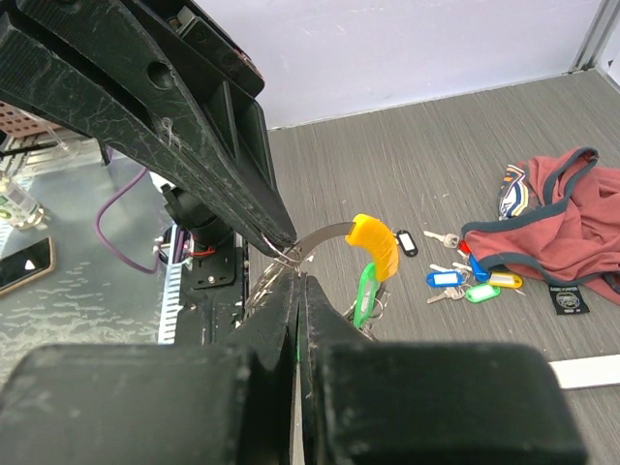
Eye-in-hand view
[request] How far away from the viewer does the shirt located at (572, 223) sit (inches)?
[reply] 19.7
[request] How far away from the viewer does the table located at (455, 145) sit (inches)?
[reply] 26.8
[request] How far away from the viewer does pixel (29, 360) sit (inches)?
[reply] 1.4
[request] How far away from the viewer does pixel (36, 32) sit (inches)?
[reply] 4.7
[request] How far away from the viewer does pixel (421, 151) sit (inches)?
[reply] 27.0
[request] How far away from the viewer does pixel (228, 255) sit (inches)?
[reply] 24.0
